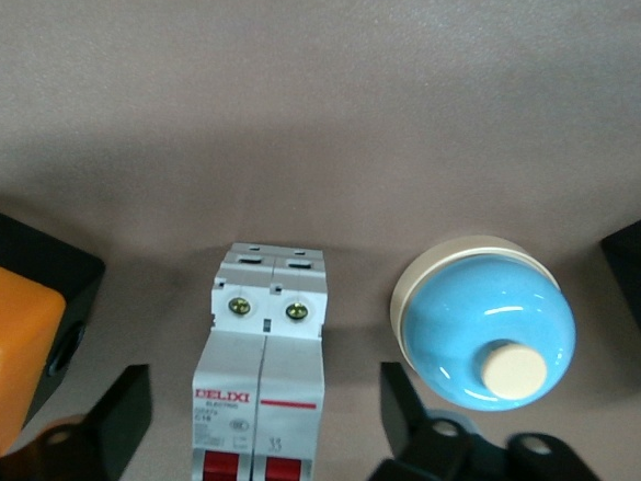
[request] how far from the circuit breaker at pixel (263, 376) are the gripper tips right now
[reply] 5.2 cm
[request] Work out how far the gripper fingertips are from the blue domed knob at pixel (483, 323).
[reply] 8.2 cm
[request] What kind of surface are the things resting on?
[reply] A plain, greyish-beige surface
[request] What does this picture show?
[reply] A two-pole circuit breaker and a round blue domed object with a cream button lie on a plain surface, with black gripper parts at the bottom edge.
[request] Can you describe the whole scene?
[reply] A white circuit breaker with red switches sits near the middle of a plain greyish surface, with a shiny blue dome on a cream base to its right. An orange and black object is partly in view at the left edge, and another black object is cut off at the right edge. Dark gripper parts reach in from the bottom.
